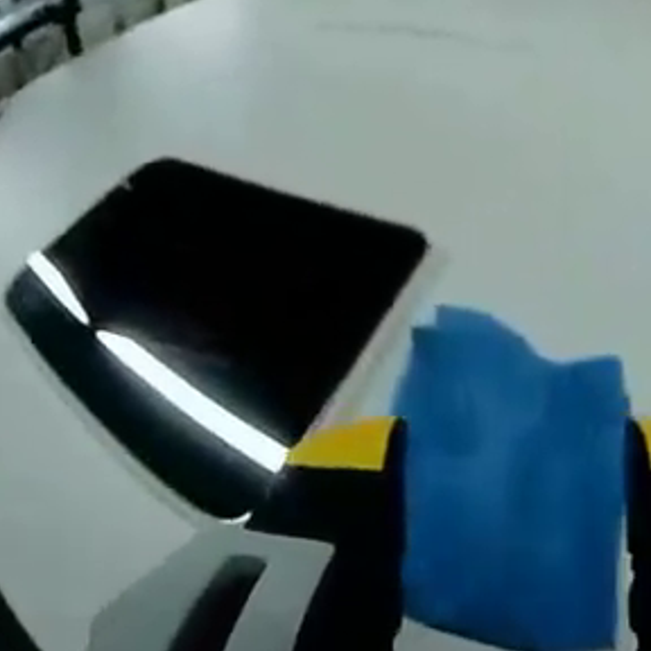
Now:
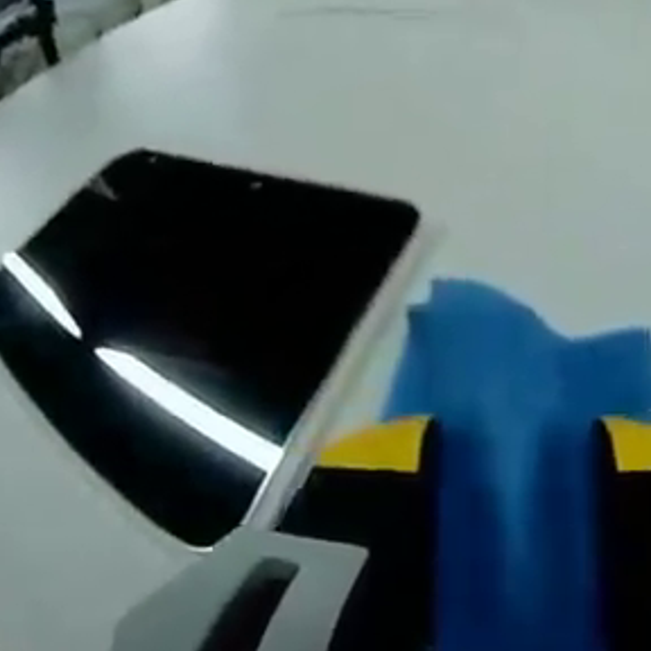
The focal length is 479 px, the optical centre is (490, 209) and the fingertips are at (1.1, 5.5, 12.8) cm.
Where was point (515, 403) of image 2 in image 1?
[501, 416]
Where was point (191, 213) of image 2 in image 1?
[214, 224]
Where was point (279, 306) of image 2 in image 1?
[296, 319]
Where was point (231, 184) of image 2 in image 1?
[253, 199]
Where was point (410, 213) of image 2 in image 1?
[419, 240]
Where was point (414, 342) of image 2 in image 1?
[417, 358]
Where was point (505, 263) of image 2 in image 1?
[502, 290]
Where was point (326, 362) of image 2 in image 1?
[339, 373]
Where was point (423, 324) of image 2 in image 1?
[426, 342]
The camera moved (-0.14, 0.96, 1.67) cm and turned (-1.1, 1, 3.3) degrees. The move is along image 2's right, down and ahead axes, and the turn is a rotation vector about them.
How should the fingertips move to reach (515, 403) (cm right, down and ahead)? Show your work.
In image 1: (501, 416)
Lens distortion: too large to triangulate
Depth ≈ 10.8 cm
Right of the camera ≈ 0.6 cm
Down from the camera ≈ 4.7 cm
From the fingertips = (right, down, depth) - fingertips = (0.6, 4.7, 10.8) - (1.1, 5.5, 12.8) = (-0.5, -0.8, -2.0) cm
Would closing now pinch that exact spot? yes
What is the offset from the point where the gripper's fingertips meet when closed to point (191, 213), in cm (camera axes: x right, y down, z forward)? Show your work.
In image 1: (214, 224)
Lens distortion: too large to triangulate
Depth ≈ 20.0 cm
Right of the camera ≈ -14.5 cm
Down from the camera ≈ 0.2 cm
From the fingertips = (right, down, depth) - fingertips = (-14.5, 0.2, 20.0) - (1.1, 5.5, 12.8) = (-15.6, -5.3, 7.2) cm
Would closing now pinch that exact spot? no
